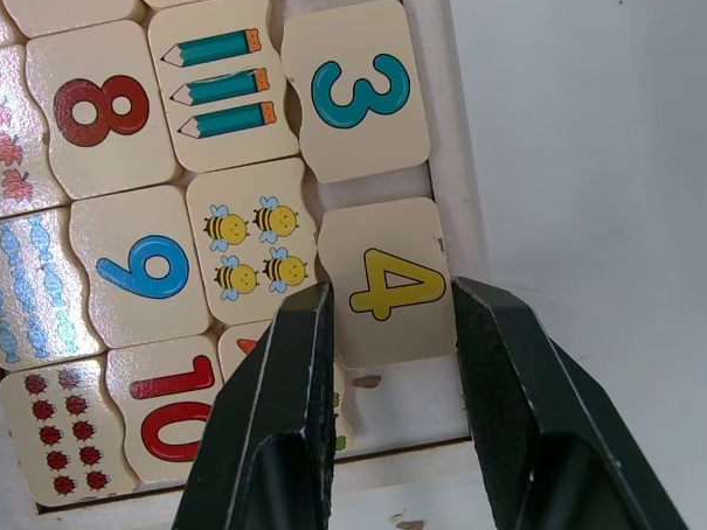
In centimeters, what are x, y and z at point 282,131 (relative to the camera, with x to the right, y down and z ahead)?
(-1.6, -2.9, 10.2)

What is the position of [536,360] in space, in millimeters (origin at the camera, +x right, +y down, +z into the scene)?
(27, 14, 69)

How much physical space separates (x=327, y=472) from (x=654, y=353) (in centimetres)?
8.9

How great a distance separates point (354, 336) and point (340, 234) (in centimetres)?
2.3

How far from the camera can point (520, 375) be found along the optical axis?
0.066m

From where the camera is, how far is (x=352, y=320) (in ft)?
0.331

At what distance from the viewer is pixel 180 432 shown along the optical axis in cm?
11.3

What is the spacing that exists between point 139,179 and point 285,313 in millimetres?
49

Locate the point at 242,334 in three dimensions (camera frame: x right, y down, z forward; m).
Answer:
(-0.026, 0.017, 0.109)

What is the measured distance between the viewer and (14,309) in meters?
0.108

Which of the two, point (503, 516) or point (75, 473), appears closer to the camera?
point (503, 516)

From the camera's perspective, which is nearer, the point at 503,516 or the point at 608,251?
the point at 503,516

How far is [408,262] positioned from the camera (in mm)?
100

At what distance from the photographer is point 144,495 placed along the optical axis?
0.389 feet

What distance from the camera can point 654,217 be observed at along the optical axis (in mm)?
109

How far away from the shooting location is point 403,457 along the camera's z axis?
11.7cm

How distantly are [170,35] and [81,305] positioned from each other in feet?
0.213

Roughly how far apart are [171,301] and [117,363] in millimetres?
21

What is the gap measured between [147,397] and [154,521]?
0.122 feet

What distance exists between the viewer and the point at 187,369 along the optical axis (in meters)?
0.110
